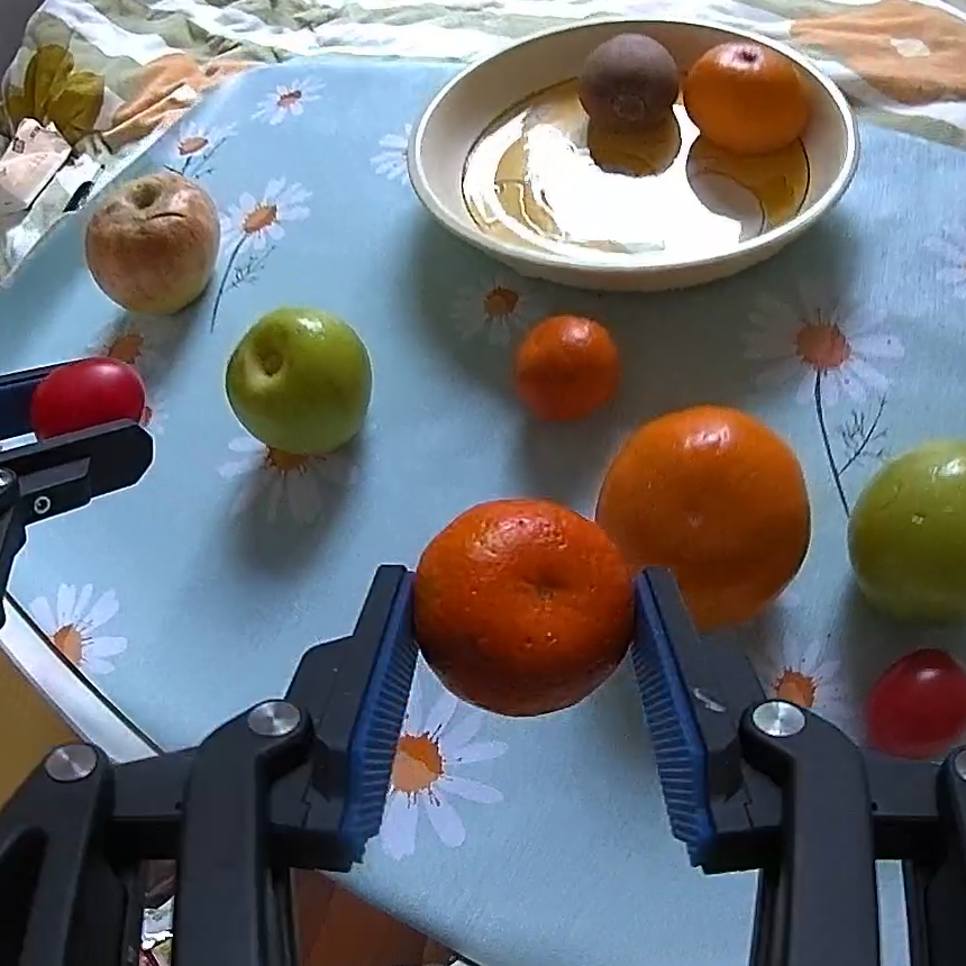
Q1. Determine whether the mandarin at (522, 603) is narrower than 3.2 in. Reply YES or NO.
A1. YES

